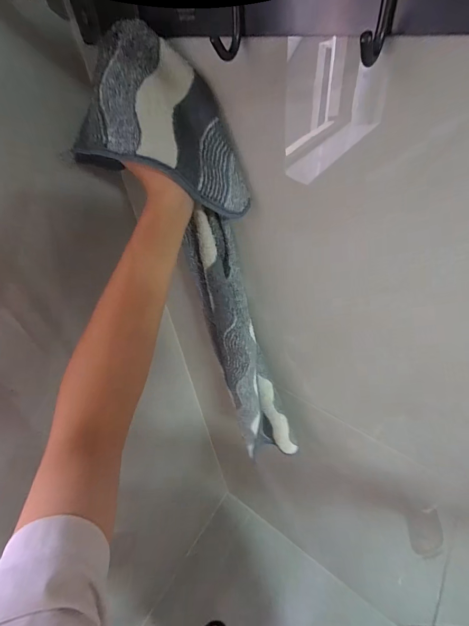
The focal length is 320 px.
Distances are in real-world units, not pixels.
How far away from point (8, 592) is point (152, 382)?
123.4 centimetres

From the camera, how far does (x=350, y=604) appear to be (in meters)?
1.23

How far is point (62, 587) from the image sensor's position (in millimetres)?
194

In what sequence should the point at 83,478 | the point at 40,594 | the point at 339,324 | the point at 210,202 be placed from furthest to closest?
the point at 339,324 > the point at 210,202 > the point at 83,478 > the point at 40,594

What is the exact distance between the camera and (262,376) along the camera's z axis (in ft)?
1.59

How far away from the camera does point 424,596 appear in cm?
121.4

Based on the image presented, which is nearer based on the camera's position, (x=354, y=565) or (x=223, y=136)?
(x=223, y=136)

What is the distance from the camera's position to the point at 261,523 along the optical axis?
1.39 metres

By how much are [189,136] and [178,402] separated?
131.8cm

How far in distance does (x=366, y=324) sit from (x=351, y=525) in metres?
0.92

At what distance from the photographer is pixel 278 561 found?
132.7 cm

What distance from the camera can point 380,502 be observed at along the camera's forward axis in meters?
1.33

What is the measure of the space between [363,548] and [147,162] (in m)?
1.61

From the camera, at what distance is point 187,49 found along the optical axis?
263mm

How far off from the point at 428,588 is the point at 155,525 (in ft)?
3.59

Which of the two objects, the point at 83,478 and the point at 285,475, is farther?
the point at 285,475

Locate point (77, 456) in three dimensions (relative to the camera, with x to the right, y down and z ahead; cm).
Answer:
(-13.5, 12.4, 27.2)

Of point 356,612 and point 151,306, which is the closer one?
point 151,306

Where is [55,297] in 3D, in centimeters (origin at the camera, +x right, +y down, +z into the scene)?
(-37.5, -3.3, 66.0)

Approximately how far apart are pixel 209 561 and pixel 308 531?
435 mm

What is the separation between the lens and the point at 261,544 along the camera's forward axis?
1357 millimetres

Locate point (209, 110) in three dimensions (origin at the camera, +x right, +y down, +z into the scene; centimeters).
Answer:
(-2.2, -18.1, 28.2)

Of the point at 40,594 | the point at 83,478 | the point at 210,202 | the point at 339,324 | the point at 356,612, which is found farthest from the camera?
the point at 356,612
